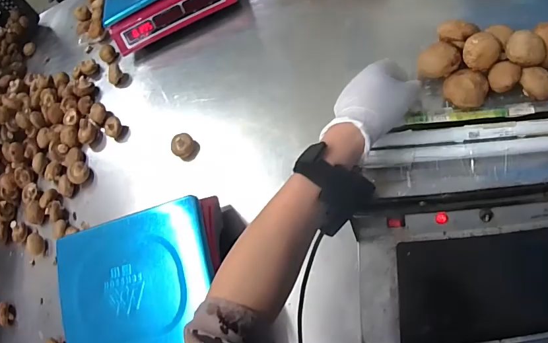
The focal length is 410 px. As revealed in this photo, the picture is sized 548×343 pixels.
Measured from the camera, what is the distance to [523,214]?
1.316 ft

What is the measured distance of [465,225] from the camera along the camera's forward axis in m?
0.428

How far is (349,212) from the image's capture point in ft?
1.308

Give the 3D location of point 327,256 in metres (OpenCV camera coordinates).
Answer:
(0.071, 0.121, 0.568)

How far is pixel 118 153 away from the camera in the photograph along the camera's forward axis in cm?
78.5

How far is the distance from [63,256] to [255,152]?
0.374 metres

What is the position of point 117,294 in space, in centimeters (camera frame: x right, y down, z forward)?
(-23.1, 18.1, 53.7)

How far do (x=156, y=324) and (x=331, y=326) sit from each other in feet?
0.788

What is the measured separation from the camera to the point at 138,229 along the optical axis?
563 mm

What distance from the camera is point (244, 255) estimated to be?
32.6cm

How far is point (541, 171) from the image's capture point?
1.189 ft

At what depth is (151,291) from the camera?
0.527m

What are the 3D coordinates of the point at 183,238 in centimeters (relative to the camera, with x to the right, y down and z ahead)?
(-12.6, 9.3, 54.4)

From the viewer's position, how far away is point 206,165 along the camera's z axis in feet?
2.323
